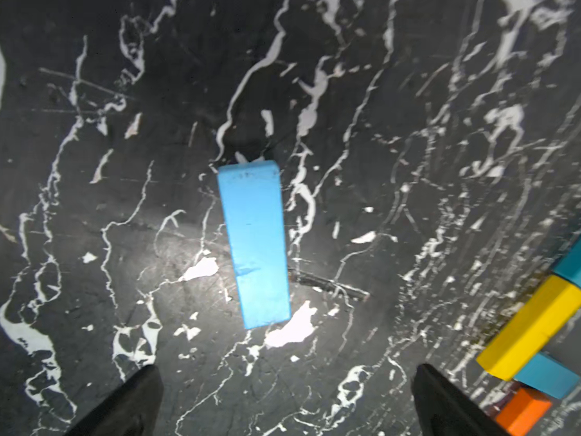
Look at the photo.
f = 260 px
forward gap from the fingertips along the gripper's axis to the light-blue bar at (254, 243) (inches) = 2.2
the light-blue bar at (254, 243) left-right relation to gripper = left
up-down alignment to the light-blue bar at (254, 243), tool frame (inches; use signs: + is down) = -0.8
